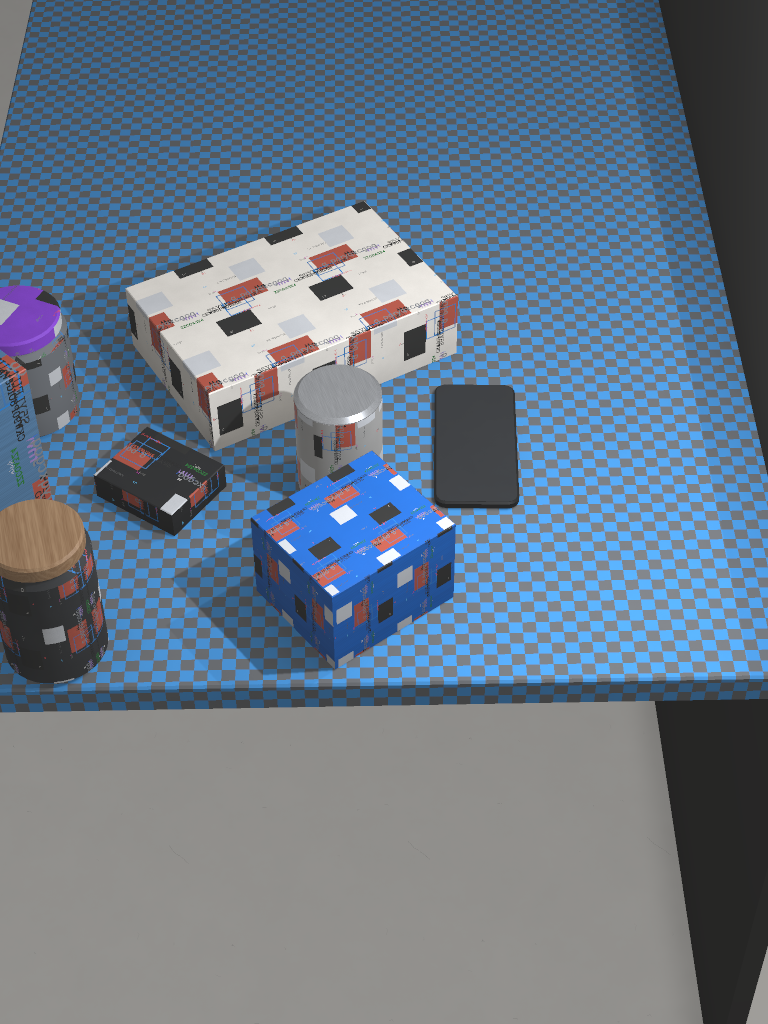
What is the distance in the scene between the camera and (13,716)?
7.382 ft

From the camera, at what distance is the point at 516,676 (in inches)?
56.65

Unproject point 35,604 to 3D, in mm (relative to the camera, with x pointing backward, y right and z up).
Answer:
(-1361, -262, -69)

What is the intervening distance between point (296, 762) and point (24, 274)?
71.9 cm

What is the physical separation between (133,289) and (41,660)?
41.2 centimetres

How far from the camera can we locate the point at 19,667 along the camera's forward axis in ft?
4.681

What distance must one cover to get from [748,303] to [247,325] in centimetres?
45.8

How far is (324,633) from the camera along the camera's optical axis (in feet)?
4.681

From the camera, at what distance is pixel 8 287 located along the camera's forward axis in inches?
63.01

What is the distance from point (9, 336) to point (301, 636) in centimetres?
36.8

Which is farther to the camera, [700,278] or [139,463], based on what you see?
[700,278]

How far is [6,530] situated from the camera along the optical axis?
136.7 centimetres

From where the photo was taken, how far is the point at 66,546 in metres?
1.355

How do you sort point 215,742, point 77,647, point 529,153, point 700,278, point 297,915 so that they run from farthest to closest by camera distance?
point 215,742 > point 297,915 > point 529,153 > point 700,278 > point 77,647

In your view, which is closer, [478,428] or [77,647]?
[77,647]

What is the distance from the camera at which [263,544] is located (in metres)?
1.443

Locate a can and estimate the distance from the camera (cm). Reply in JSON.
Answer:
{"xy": [336, 420], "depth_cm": 148.7}

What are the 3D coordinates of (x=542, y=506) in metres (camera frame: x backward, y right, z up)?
(-1.568, 0.137, 0.005)
